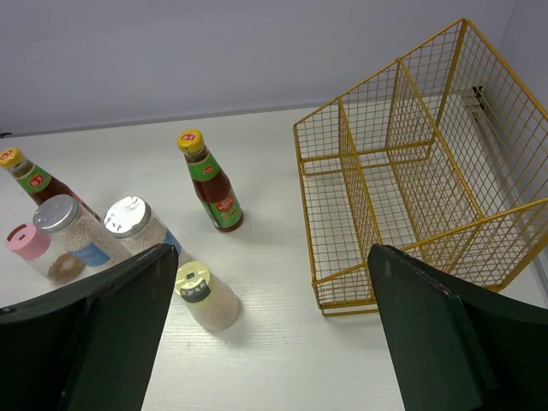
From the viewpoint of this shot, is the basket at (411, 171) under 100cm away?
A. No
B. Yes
B
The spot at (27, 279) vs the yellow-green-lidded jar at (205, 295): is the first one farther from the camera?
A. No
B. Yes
B
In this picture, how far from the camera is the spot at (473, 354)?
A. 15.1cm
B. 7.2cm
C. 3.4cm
B
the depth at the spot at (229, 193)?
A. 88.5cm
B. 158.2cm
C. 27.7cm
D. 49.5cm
D
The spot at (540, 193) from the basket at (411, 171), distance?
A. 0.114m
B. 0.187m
B
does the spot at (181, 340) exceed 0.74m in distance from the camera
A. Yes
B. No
B
